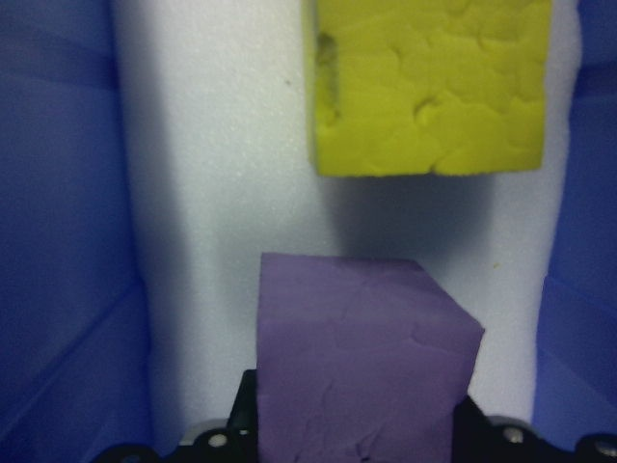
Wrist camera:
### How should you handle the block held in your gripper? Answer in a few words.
Grip it gently but firmly.

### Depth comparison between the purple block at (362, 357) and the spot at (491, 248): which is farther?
The spot at (491, 248).

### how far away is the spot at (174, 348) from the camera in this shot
7.5 inches.

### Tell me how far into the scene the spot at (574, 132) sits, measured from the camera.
6.8 inches.

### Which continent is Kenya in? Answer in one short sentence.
Kenya is in Africa.

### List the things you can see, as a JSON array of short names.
["purple block", "yellow block", "blue-sided container", "black gripper"]

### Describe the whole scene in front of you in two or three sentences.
I'm looking down into a container with blue sides and a pale bottom. My dark gripper is around a purple block with a creased surface. A yellow block with a cracked, worn surface is further ahead.

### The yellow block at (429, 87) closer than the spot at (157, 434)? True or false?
True.

